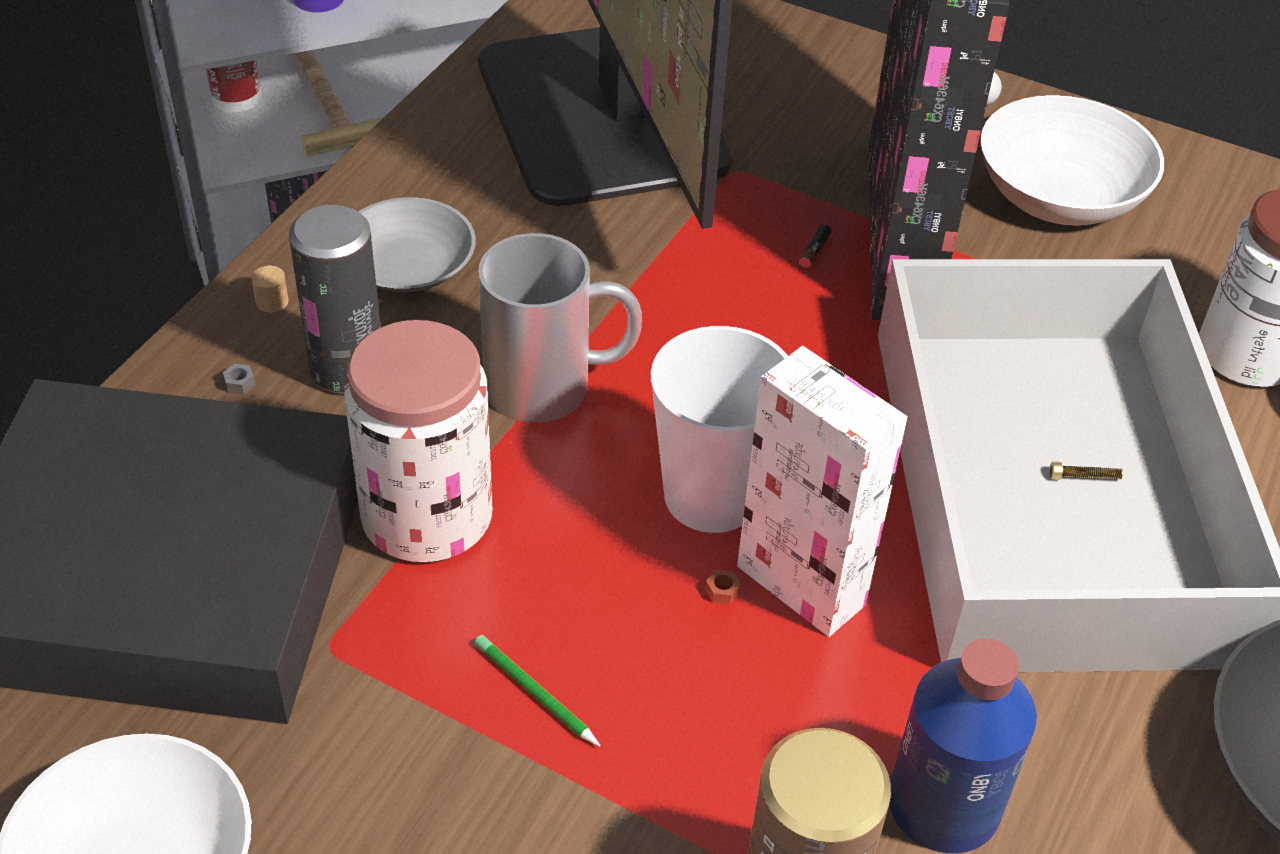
Calculate the distance from pixel x=821, y=769 to the cylinder at pixel x=270, y=288. Answer in inches. A rough figure will do. -> 23 inches.
In terms of distance to the camera, which is greater: pixel x=307, y=638 or the cylinder at pixel x=270, y=288? -> The cylinder at pixel x=270, y=288.
Seen from the camera, which is farther off, the bowl at pixel x=1070, y=159 or the can at pixel x=334, y=288? -> The bowl.
